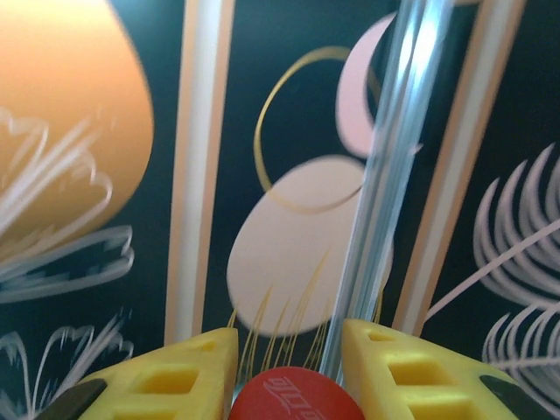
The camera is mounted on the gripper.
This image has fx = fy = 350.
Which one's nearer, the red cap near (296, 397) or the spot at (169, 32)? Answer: the red cap near (296, 397)
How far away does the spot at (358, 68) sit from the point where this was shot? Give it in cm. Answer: about 39.7cm
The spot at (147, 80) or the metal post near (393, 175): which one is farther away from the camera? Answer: the metal post near (393, 175)
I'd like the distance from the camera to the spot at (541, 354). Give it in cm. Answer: about 33.8cm
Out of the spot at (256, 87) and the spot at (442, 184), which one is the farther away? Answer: the spot at (442, 184)
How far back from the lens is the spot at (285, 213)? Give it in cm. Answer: about 41.1cm
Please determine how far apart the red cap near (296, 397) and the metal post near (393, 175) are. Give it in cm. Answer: about 40.6cm
